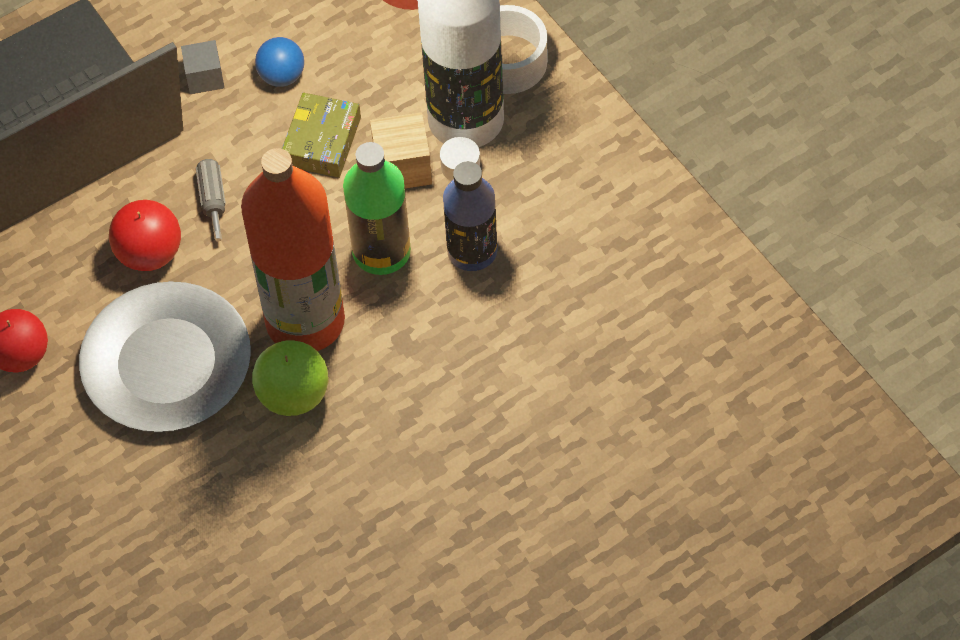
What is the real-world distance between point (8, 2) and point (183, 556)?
61.54 inches

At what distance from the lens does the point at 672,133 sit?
371.5 cm

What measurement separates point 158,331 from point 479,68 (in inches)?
17.89

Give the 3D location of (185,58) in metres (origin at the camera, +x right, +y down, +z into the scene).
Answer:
(-0.340, -0.301, 2.845)

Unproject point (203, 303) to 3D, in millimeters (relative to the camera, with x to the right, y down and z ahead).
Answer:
(-304, -18, 2712)

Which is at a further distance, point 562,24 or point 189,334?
point 562,24

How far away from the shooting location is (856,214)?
11.918 feet

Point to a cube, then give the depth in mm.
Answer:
(202, 67), 2838 mm

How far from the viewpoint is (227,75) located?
288.1 cm

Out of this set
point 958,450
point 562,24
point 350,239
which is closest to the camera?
point 350,239

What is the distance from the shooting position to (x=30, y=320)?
265.5cm

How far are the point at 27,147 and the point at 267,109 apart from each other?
0.329 metres

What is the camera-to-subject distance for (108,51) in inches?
113.73

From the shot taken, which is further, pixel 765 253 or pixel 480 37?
pixel 765 253

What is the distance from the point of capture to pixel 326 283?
2.595 metres

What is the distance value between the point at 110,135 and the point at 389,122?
310 millimetres

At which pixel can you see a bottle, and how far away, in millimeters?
[470, 218], 2643 millimeters

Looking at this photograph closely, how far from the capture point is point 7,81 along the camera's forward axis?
2.871 m

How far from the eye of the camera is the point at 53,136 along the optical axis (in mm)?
2649
